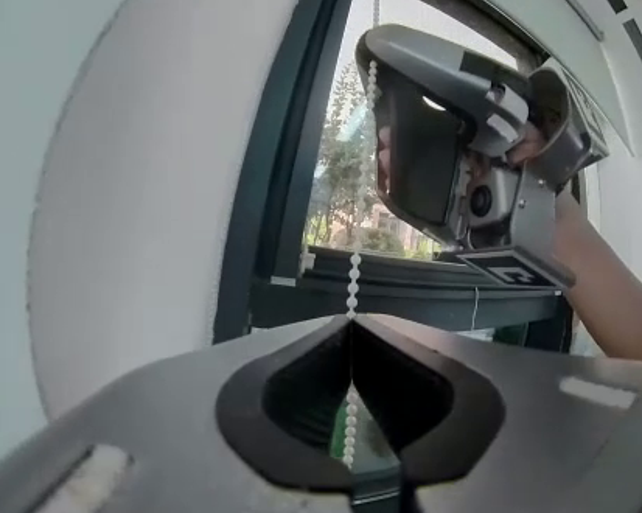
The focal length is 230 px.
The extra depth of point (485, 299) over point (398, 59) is 28 cm.
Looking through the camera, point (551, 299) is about 44 cm away.
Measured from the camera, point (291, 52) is 23 cm away.
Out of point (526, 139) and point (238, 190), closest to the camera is point (526, 139).
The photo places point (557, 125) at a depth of 9 cm.
